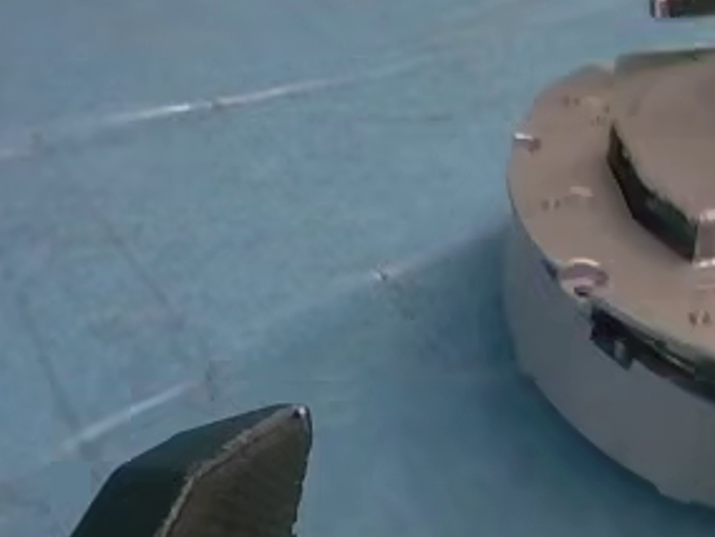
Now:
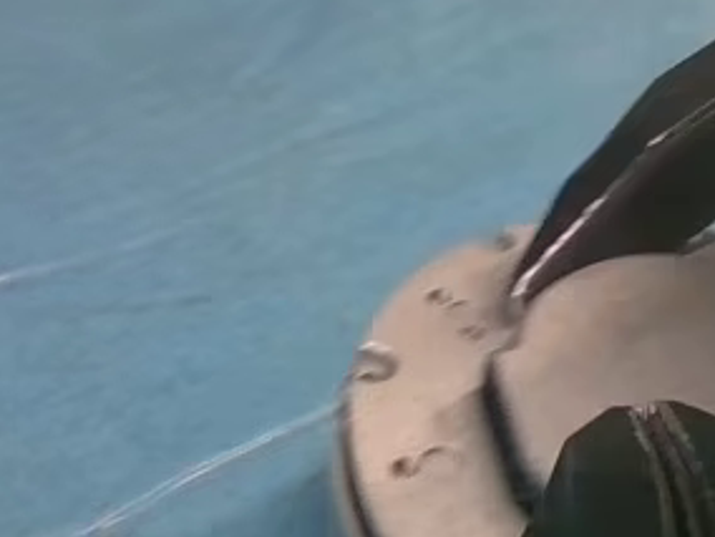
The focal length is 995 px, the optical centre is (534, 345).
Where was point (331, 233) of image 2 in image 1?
[539, 78]
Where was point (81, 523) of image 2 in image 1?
[372, 271]
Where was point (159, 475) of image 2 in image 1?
[426, 244]
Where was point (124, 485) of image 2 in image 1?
[400, 248]
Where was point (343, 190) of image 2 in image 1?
[546, 45]
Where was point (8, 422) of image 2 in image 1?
[307, 195]
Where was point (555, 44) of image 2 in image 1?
out of view
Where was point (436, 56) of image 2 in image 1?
out of view
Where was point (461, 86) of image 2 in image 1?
out of view
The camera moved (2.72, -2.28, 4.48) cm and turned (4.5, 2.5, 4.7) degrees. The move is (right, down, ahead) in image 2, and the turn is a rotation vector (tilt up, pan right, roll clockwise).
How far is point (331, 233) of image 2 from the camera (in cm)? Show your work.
Match in image 1: (539, 78)
Lens distortion: small
Without the rotation = (539, 78) rotated by (-4.5, -2.5, -4.7) degrees = (478, 162)
Parallax in x = 478 − 331 = 147 px
Pixels from centre = 478 − 534 = -56 px
Depth = (focal length × move right − pixels from centre × move ahead) / parallax = (995 × 2.72 − (-56) × 4.48) / 147 = (2706.4 − (-250.88)) / 147 = 2957.28 / 147 = 20.1 cm
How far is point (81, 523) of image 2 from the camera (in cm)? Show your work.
Match in image 1: (372, 271)
Lens distortion: small
Without the rotation = (372, 271) rotated by (-4.5, -2.5, -4.7) degrees = (325, 364)
Parallax in x = 325 − 81 = 244 px
Pixels from centre = 325 − 534 = -209 px
Depth = (focal length × move right − pixels from centre × move ahead) / parallax = (995 × 2.72 − (-209) × 4.48) / 244 = (2706.4 − (-936.32)) / 244 = 3642.72 / 244 = 14.9 cm
